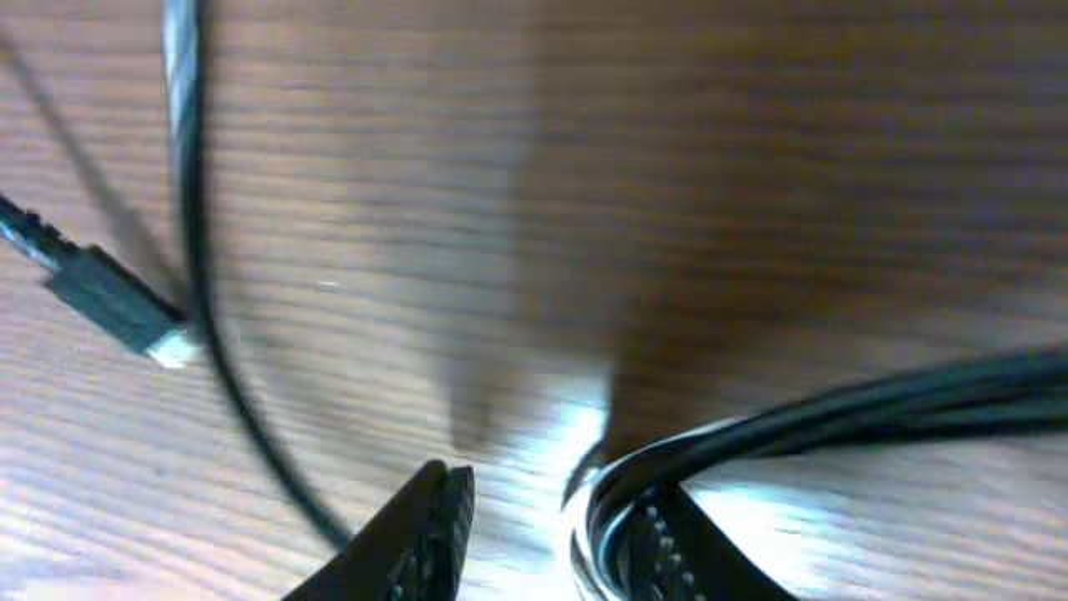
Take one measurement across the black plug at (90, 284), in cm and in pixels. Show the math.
True size ≈ 1.2 cm
Endpoints: (74, 307), (110, 257)
Apparent size = sqrt((110 - 74)^2 + (307 - 257)^2) = 62 px
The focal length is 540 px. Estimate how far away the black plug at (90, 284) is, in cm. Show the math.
Distance = focal length * true size / apparent size = 540 * 1.2 / 62 = 10.5 cm
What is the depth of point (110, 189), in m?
0.101
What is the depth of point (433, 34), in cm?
7.4
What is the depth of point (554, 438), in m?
0.095
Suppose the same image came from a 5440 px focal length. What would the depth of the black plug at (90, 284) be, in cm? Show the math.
Distance = focal length * true size / apparent size = 5440 * 1.2 / 62 = 105.3 cm
